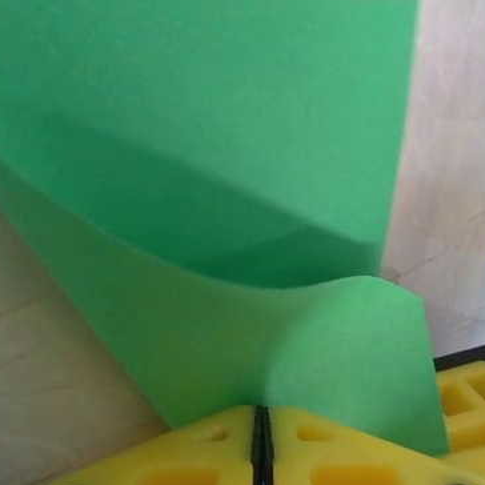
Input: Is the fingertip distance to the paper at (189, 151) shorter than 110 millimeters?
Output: yep
